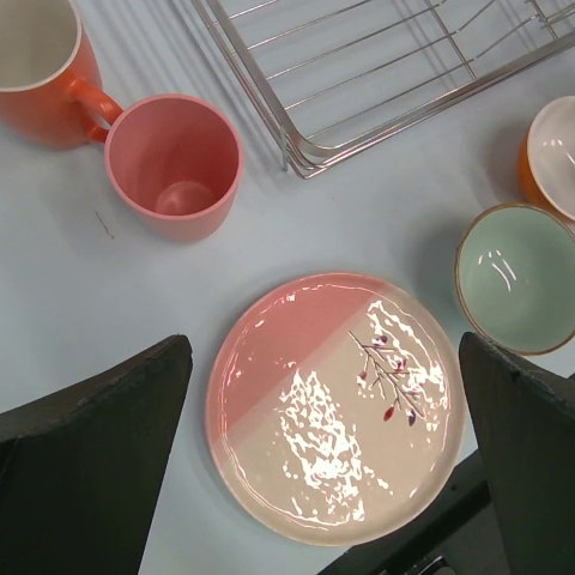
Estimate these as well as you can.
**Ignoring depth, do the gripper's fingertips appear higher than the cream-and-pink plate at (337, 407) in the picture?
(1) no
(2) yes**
2

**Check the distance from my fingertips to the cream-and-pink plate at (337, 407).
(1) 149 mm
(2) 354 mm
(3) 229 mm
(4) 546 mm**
3

